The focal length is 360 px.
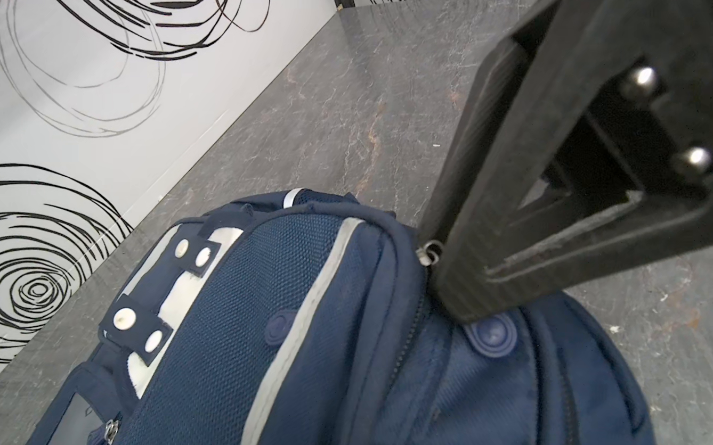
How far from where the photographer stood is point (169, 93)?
0.597m

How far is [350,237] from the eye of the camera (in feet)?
0.410

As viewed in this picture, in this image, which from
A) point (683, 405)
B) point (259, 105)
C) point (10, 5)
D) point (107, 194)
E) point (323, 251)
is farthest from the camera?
point (259, 105)

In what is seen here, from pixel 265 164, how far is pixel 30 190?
0.314 m

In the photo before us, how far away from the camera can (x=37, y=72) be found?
1.540 ft

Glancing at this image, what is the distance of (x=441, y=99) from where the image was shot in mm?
483

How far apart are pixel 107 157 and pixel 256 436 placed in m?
0.584

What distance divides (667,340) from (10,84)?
70.9cm

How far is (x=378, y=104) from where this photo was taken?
527mm

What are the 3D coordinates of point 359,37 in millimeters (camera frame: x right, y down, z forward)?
(4, -305, 682)

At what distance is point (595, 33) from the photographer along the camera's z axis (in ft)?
0.246

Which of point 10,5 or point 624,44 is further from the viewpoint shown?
point 10,5

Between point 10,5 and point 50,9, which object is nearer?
point 10,5

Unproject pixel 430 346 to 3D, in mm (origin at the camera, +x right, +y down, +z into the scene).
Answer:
(21, 33, 99)

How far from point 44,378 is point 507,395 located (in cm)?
53.3

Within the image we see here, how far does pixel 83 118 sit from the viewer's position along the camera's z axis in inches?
20.20

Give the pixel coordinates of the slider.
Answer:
(430, 256)

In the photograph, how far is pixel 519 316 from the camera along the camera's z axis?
0.360 feet
